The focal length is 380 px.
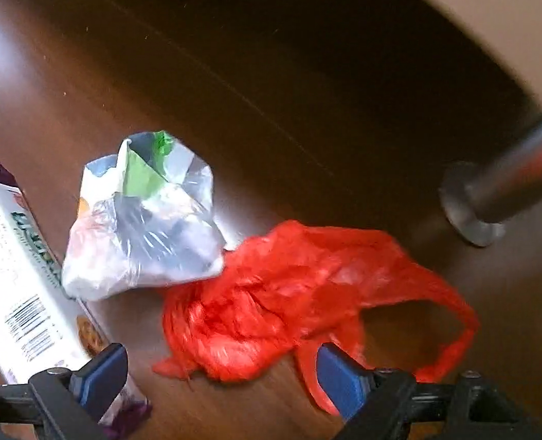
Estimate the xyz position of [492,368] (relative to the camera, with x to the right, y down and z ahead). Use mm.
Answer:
(186, 112, 265)

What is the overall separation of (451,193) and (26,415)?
32.3 cm

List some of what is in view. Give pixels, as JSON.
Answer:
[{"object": "crumpled red bag", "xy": [278, 306]}, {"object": "dark wooden floor", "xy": [124, 69]}, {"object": "long white wrapper", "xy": [17, 285]}, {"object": "clear bag", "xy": [144, 229]}]

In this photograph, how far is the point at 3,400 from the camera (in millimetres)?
74

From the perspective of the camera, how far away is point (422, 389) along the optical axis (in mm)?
95

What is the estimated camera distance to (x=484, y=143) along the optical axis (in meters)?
0.333

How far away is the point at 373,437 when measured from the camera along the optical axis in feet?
0.223

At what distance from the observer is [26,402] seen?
7.7 cm

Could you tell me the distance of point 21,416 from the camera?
2.96 inches

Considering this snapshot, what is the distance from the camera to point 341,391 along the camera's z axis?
114 mm

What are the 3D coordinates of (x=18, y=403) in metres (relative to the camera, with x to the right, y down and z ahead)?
(-0.063, 0.045, 0.076)

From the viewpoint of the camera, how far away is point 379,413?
7.9 centimetres
